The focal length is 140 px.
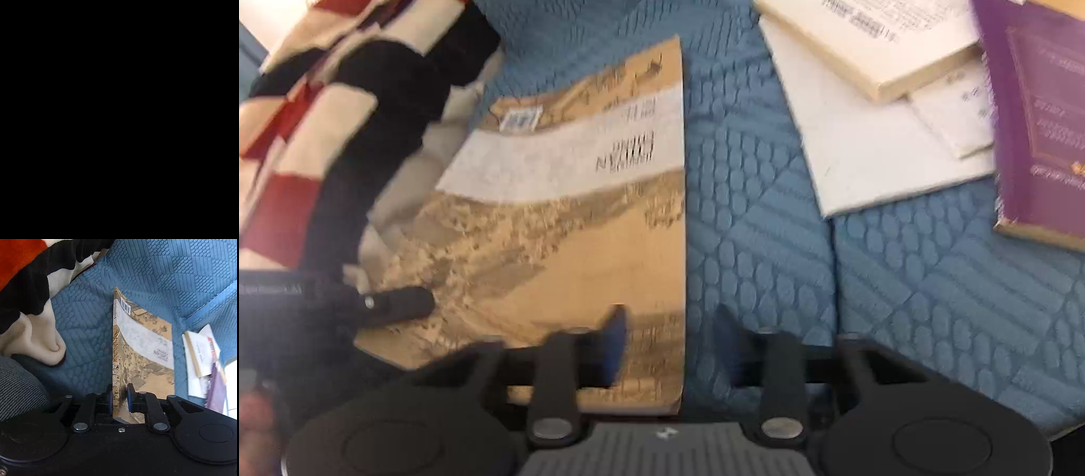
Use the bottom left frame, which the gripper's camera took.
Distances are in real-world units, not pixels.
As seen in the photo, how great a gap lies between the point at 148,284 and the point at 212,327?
0.32 meters

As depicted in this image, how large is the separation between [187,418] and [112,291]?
30.0 cm

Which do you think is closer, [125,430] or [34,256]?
[125,430]

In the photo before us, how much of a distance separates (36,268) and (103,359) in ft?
0.55

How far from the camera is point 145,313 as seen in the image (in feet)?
1.02

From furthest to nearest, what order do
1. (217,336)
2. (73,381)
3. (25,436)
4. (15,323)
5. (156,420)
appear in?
(217,336) → (73,381) → (15,323) → (156,420) → (25,436)

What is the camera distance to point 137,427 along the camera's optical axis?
0.204 ft

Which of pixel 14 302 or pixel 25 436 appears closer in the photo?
pixel 25 436

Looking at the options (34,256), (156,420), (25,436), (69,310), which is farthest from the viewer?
(69,310)

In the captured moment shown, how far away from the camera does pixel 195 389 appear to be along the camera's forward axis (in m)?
0.33

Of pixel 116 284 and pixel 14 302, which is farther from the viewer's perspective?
pixel 116 284

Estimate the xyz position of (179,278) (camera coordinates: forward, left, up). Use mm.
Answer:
(342, -188, 244)

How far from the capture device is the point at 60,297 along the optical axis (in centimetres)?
22.3

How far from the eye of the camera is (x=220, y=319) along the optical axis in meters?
0.40

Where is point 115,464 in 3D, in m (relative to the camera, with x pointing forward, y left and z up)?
(0.039, 0.001, -0.039)

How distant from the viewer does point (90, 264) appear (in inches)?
11.28

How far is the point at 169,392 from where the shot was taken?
265mm

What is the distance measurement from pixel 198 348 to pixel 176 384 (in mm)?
169

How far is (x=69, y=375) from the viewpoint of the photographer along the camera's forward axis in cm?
18.9

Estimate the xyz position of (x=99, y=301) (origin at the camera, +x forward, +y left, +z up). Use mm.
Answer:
(263, 40, 114)

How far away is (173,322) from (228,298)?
0.21m

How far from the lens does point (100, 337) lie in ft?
0.77

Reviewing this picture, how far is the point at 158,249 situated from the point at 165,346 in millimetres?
283
